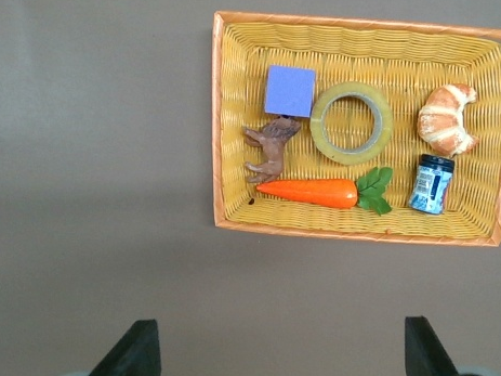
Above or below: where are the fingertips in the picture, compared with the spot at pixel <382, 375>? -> above
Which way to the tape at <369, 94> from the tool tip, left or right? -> right
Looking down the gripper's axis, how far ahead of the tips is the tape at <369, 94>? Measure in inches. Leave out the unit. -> 16.2
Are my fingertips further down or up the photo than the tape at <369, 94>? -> down
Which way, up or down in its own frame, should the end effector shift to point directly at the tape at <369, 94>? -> up
